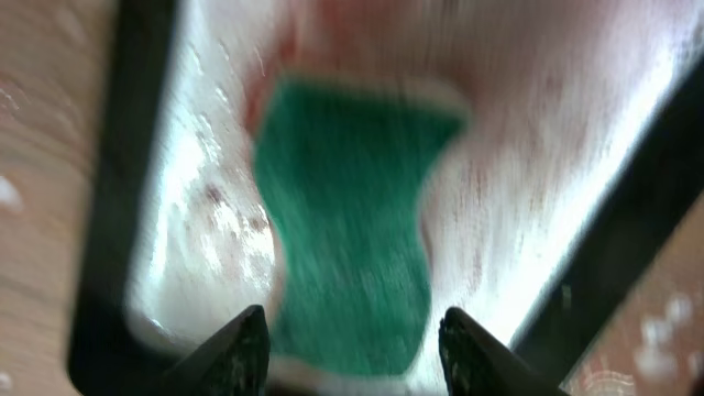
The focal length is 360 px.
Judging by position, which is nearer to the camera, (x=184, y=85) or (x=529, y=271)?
(x=184, y=85)

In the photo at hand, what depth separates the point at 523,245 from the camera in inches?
6.01

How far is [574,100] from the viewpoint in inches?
5.31

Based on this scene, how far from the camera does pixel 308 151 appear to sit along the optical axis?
13.7 centimetres

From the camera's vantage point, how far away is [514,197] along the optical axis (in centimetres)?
14.6

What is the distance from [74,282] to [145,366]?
0.177 ft

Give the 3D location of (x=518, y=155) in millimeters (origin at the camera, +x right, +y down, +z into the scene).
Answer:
(65, -17, 141)

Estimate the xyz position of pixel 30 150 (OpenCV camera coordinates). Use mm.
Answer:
(-137, -20, 149)

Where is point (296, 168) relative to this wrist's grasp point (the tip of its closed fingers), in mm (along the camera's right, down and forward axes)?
(-21, -45, 44)

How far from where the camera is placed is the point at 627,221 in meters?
0.14

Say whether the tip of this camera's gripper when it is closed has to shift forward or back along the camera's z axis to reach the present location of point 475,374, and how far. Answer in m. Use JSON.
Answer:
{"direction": "back", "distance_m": 0.025}

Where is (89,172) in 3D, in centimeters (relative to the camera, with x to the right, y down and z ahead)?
(-11.4, -1.1, 15.2)

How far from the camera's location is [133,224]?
147 mm

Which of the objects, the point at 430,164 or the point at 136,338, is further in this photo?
the point at 136,338

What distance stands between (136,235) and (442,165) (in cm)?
12.9

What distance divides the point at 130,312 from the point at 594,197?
20.8 centimetres

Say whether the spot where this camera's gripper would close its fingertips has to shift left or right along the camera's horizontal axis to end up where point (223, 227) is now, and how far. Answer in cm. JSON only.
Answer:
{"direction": "left", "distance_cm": 5.3}

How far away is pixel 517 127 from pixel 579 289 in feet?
0.25

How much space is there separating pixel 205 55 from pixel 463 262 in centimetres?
13.1

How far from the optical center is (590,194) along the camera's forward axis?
0.15 metres

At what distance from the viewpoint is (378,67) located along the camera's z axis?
131 mm

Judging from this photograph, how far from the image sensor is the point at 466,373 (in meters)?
0.07

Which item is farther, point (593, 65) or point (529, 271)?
point (529, 271)

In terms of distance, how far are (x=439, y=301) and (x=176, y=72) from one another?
142 millimetres

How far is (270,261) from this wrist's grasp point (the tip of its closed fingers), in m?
0.07
